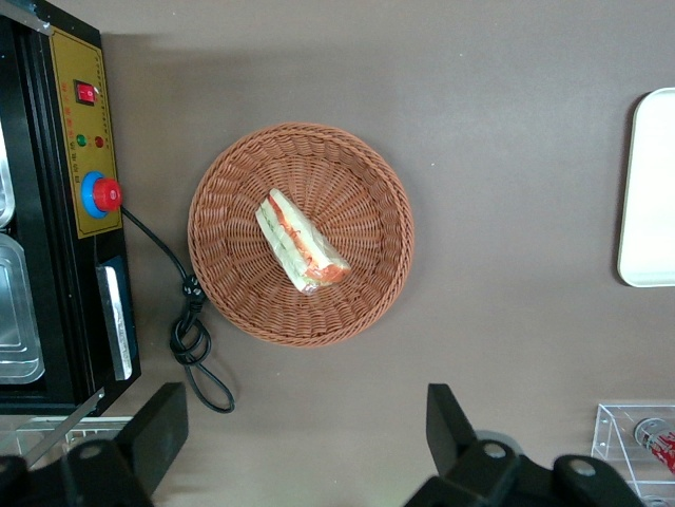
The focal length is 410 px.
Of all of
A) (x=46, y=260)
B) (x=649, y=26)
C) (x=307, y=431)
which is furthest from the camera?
(x=307, y=431)

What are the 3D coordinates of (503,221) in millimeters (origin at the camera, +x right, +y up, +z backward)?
(229, 53, -572)

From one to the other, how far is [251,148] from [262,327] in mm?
238

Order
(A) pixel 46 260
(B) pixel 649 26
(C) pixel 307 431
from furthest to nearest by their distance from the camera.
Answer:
(C) pixel 307 431, (B) pixel 649 26, (A) pixel 46 260

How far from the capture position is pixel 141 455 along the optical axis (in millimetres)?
115

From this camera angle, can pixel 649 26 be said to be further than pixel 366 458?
No

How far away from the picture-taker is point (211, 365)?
632mm

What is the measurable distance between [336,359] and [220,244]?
0.243m

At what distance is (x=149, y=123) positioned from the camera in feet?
1.819

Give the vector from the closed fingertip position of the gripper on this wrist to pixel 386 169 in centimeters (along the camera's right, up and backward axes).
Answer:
(6.9, 16.2, -33.9)

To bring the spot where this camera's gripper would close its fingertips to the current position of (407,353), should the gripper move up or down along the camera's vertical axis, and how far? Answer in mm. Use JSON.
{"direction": "down", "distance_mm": 90}

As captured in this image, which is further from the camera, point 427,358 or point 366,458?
point 366,458

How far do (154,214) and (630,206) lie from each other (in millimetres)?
663

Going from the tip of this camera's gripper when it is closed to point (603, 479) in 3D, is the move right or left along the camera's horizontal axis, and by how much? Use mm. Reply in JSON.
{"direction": "right", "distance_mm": 72}

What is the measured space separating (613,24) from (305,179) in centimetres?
43.5

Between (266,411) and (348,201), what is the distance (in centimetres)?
35.7

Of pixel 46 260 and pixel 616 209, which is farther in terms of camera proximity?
pixel 616 209

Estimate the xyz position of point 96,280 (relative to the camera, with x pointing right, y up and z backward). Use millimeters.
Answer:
(-306, -27, -510)

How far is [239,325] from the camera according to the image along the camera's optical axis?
0.557 meters

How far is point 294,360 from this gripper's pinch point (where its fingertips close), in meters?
0.478

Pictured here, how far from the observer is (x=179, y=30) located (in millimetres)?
528

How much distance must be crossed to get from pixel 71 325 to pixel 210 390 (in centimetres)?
23.3

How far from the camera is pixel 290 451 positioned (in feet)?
2.171

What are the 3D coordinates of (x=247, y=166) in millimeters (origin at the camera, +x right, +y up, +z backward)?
(-122, 122, -537)

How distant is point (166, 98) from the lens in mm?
547

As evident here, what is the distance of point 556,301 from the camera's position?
1.950ft

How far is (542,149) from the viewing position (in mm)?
549
